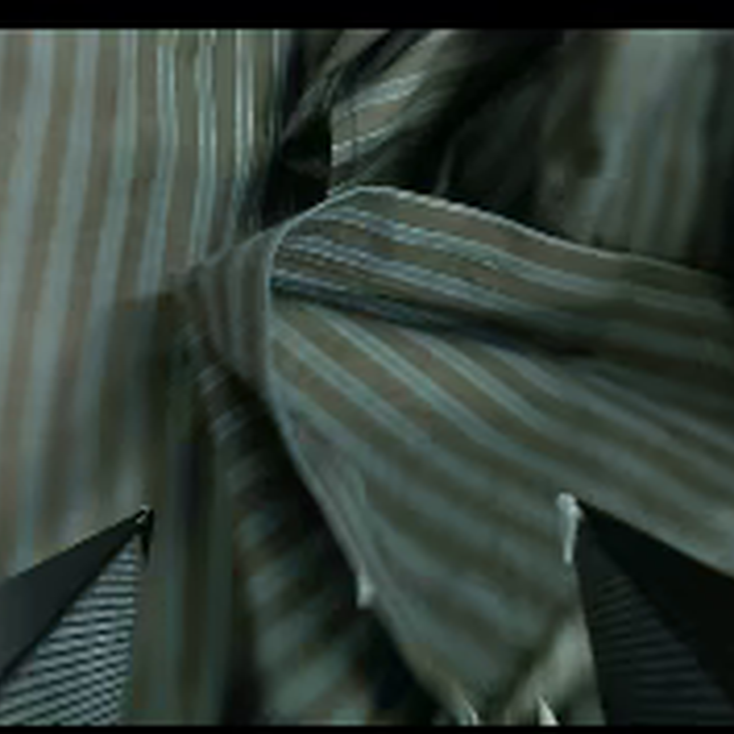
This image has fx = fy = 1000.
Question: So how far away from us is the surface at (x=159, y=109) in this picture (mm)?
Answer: about 238 mm

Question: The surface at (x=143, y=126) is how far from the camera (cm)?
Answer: about 23.6 cm

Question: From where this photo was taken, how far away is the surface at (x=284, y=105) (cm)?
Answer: about 25.9 cm

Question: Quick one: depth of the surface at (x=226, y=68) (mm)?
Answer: about 249 mm

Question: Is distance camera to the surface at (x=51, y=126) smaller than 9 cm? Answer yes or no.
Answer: no

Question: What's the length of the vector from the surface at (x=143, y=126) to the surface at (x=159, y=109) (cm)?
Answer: about 0.6 cm

